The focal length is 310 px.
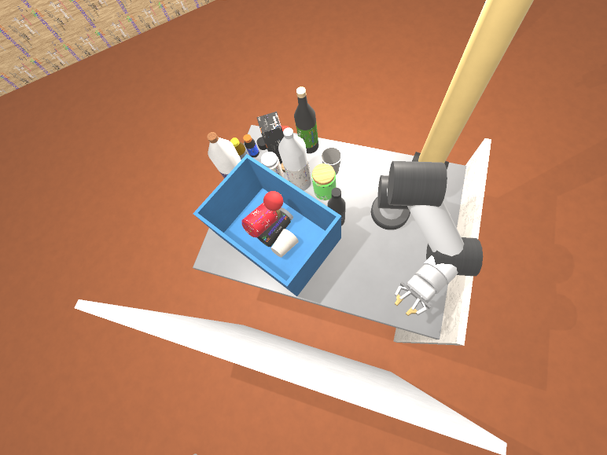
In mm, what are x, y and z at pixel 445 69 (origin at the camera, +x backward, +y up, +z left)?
(-2429, 1227, -1102)

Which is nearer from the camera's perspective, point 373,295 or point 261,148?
point 373,295

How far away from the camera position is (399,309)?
3.372 ft

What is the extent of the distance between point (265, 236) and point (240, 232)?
134mm

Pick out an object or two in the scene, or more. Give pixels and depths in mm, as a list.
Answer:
- cup (284, 243): 1073 mm
- bottle (337, 203): 985 mm
- jar (323, 181): 1064 mm

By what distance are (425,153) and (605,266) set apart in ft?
5.60

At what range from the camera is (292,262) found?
1118 millimetres

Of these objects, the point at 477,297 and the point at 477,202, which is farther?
the point at 477,297

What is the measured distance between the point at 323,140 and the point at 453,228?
689 millimetres

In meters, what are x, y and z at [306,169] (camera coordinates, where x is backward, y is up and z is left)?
(-1.093, 0.202, -0.009)

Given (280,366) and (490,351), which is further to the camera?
(490,351)

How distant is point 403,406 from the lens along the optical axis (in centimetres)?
60.0

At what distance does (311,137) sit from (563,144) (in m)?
1.99

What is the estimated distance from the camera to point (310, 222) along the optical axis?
116.2 centimetres

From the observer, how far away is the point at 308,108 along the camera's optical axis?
1.06 metres

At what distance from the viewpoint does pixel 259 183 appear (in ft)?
3.91

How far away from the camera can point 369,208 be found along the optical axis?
115.8 cm

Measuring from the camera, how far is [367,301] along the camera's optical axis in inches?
41.23
